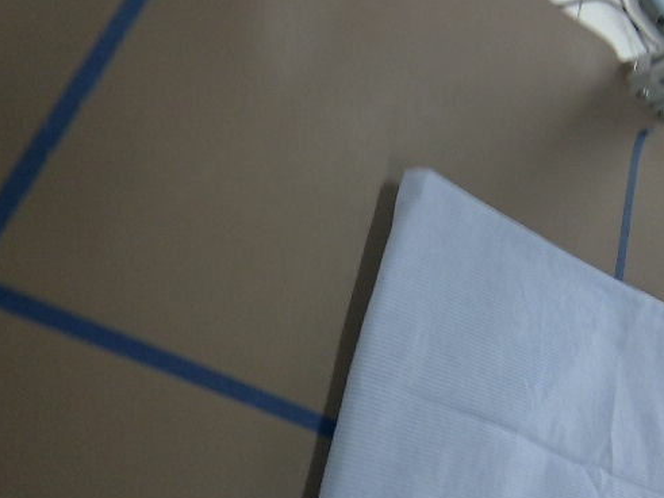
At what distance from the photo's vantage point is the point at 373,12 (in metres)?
0.410

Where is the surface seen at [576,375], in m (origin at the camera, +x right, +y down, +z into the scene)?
(0.170, 0.088, 0.434)

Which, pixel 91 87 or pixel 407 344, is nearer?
pixel 91 87

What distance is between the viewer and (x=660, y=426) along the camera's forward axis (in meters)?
0.472

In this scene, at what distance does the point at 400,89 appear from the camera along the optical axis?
1.337 ft

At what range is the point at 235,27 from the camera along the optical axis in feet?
1.153

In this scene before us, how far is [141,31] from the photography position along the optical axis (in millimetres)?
321

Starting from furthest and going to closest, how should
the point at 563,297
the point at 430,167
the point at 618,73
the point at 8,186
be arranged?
the point at 618,73 > the point at 563,297 > the point at 430,167 > the point at 8,186

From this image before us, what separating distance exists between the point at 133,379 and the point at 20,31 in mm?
166

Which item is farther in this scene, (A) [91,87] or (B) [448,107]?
(B) [448,107]

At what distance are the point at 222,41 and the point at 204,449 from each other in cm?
21.3

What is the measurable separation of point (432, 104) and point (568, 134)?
5.50 inches

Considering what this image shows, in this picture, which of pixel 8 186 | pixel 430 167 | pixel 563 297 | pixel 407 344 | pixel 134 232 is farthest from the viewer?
pixel 563 297

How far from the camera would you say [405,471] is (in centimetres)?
34.2

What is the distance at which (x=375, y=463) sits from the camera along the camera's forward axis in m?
0.332

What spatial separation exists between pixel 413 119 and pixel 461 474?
220 mm

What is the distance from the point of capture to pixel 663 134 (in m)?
0.567

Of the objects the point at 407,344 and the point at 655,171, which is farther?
the point at 655,171

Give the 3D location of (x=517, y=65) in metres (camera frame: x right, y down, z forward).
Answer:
(0.140, -0.139, 0.477)

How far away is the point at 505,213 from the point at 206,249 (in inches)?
8.64

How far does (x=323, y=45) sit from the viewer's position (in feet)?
1.252

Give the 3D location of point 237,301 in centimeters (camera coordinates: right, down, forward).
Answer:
(-4.7, 2.6, 31.6)
